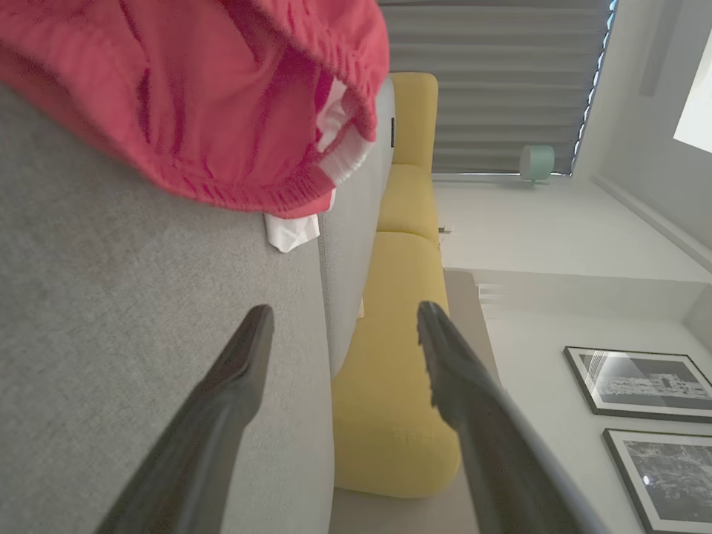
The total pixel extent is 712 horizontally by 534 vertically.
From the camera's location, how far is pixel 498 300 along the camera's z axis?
85.97 inches

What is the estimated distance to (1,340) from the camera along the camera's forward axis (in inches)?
3.52

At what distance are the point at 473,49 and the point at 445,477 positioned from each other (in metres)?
3.566

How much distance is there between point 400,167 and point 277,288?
2.660 m

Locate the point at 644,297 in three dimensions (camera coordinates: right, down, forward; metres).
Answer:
(1.654, 0.173, 2.080)

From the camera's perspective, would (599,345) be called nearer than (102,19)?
No

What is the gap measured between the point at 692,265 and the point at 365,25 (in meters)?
2.877

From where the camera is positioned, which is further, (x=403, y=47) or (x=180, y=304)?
(x=403, y=47)

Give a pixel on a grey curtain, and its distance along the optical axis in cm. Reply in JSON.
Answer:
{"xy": [499, 89], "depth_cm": 345.9}

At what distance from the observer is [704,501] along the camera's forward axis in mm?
1156

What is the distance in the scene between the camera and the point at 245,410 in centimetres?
7.8

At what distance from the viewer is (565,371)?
5.731ft

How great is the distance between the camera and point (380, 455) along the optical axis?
88.6cm

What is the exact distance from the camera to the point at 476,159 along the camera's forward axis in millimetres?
3806

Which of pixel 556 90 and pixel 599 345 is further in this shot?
pixel 556 90

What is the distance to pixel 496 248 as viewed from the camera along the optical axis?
236.9cm

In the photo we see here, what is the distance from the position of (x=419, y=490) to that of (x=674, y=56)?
3663 mm

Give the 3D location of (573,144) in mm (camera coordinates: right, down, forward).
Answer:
(2140, -1209, 3633)
